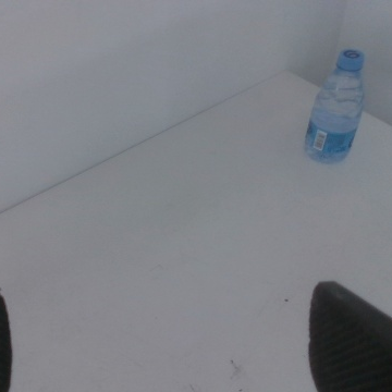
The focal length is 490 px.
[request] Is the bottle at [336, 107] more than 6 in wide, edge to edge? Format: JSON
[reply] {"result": false}
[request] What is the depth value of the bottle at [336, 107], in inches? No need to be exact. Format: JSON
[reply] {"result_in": 25}
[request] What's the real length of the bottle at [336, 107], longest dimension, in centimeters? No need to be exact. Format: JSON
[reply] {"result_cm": 16}
